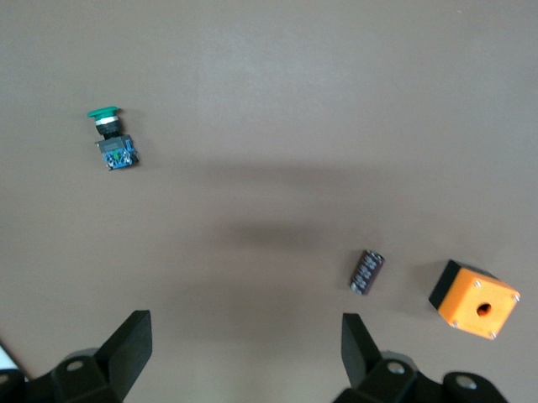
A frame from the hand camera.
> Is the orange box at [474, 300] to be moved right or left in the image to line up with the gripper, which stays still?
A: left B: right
A
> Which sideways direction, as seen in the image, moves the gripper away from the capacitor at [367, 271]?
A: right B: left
B
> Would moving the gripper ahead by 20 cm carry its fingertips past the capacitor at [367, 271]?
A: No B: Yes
A
